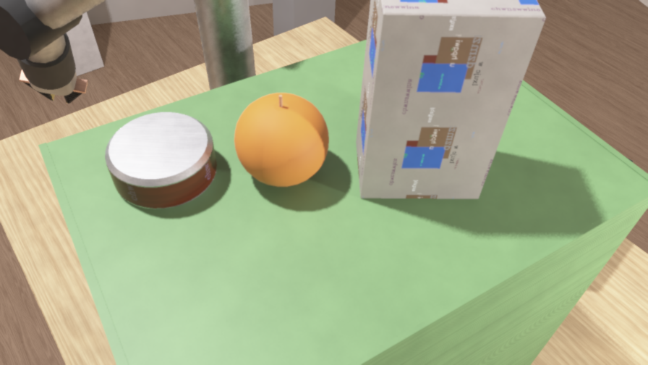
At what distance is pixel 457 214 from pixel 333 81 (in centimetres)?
19.7

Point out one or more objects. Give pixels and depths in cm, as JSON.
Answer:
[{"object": "box", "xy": [439, 93], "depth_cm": 36.8}, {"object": "can", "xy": [161, 160], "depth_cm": 42.3}]

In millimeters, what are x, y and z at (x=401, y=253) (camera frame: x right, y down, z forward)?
(59, 54, 414)

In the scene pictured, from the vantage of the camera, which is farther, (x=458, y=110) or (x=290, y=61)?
(x=290, y=61)

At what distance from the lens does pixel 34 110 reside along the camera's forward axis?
238.1cm

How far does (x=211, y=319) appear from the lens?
1.220 ft

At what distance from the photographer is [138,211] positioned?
0.433 meters

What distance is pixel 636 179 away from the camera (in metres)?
0.474

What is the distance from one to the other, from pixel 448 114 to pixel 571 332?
664mm

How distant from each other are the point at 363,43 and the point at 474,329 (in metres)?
0.325

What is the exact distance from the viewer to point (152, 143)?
0.435 m

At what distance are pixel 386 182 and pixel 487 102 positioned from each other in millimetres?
103

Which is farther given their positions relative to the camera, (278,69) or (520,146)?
(278,69)

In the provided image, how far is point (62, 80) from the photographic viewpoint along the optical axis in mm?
723

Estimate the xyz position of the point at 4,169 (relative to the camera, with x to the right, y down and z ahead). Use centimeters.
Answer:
(-64.0, -2.5, 108.7)

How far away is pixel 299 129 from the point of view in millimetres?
408

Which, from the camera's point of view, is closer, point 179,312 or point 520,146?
point 179,312

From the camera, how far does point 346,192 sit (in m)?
0.453
